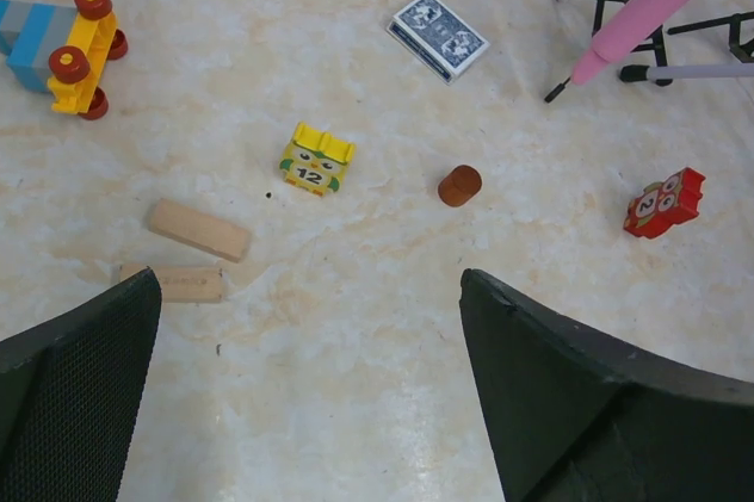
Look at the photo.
If the brown cylinder at (461, 185) were shoved sideways into the owl toy at (665, 206), which side of the brown cylinder at (461, 185) would take the hit, right or left, as the camera sees it?
1) left 2) right
2
If I push the owl toy at (665, 206) from its left side, will it move toward the centre or away from the centre of the photo?
1) toward the centre 2) away from the centre
2
